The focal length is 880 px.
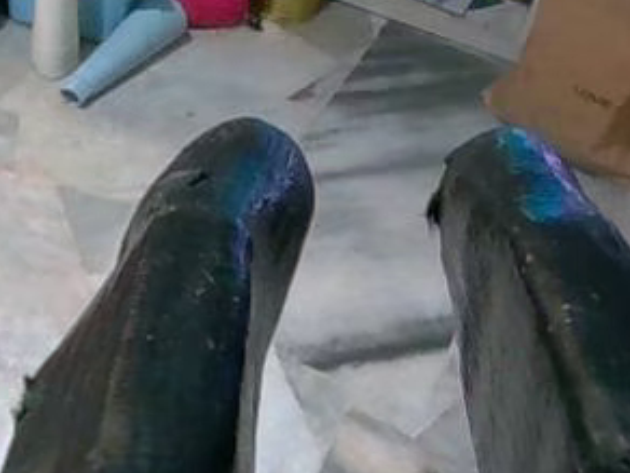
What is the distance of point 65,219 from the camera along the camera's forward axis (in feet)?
3.655

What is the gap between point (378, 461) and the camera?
0.976 metres

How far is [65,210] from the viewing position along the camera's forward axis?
1.122 metres

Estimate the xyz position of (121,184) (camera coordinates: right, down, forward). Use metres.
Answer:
(-0.262, -0.071, 1.177)

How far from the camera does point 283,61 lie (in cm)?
145.1

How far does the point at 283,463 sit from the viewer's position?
95.1 centimetres

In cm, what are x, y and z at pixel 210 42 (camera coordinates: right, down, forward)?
(-17.8, -32.8, 144.8)

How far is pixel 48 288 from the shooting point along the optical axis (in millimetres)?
1037

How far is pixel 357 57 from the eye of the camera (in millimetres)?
1506

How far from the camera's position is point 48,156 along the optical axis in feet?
3.882

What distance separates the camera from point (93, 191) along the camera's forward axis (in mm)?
1156
